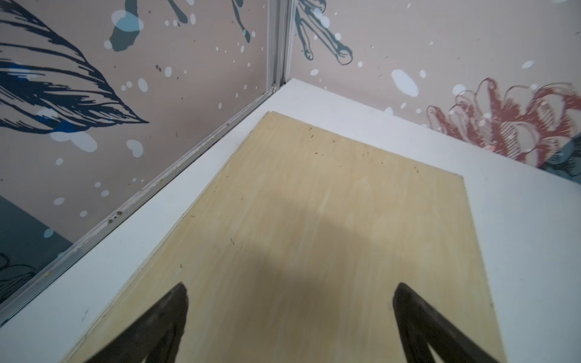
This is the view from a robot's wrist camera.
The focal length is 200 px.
What is the depth value of the surface at (389, 183)? Use cm. -> Around 26.9 centimetres.
i need the depth for the surface at (524, 316)
Use cm. -> Around 20.4 centimetres.
Judging from the image, how far is the surface at (389, 183) from the surface at (524, 316)? Use cm. -> Around 17.3 centimetres.
If you measured straight from the surface at (388, 63) to the surface at (62, 179) with a ruler, what would you get? Use cm. -> Around 51.2 centimetres.
Quick one: depth of the surface at (62, 179)? Use cm. -> Around 21.2 centimetres.
